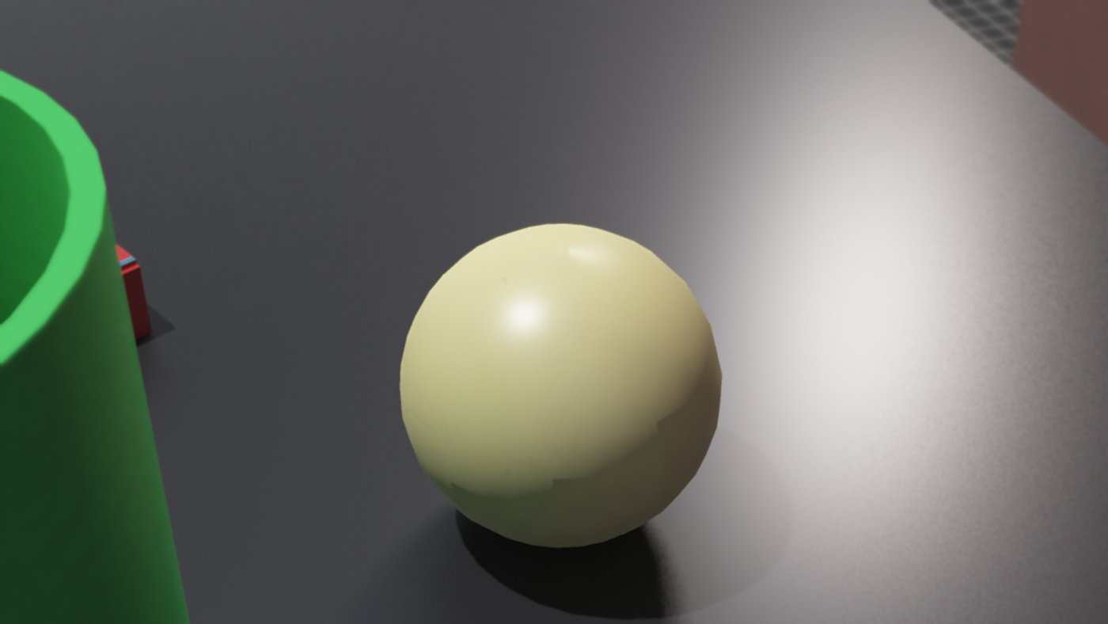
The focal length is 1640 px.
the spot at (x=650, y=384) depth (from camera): 8.5 in
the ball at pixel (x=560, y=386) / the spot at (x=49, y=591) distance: 3.5 in
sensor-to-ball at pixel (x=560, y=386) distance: 8.4 in
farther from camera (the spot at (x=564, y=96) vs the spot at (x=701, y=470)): the spot at (x=564, y=96)
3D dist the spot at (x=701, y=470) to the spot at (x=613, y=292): 1.9 in
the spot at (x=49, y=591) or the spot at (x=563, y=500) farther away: the spot at (x=563, y=500)
